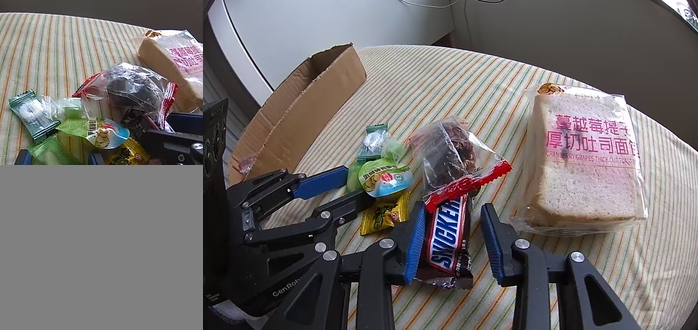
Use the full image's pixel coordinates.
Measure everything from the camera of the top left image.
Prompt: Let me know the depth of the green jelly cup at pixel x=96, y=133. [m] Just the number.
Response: 0.115

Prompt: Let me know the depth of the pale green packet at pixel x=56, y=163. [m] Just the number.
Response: 0.106

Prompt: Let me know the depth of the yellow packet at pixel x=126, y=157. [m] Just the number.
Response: 0.120

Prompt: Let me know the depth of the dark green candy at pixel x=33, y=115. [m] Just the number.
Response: 0.127

